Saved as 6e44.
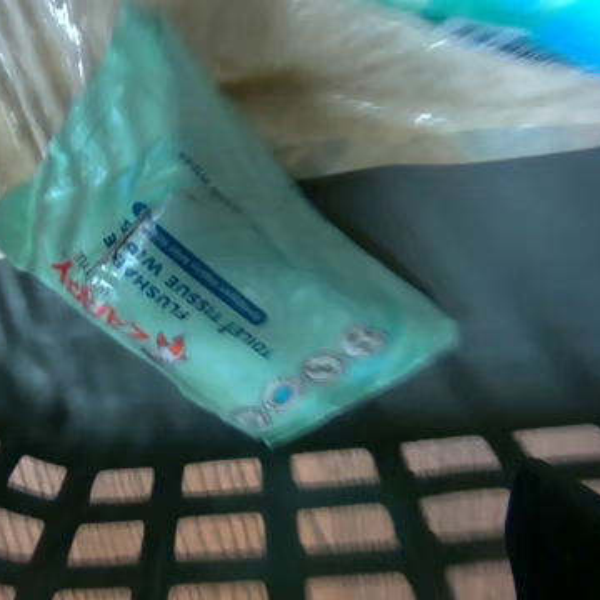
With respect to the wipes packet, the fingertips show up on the right side of the frame.
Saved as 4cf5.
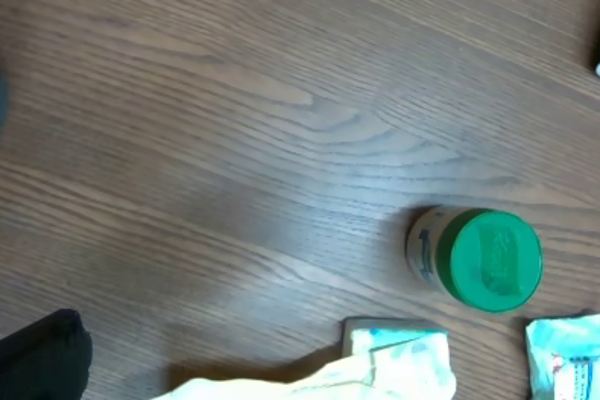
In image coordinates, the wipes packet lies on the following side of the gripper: right.
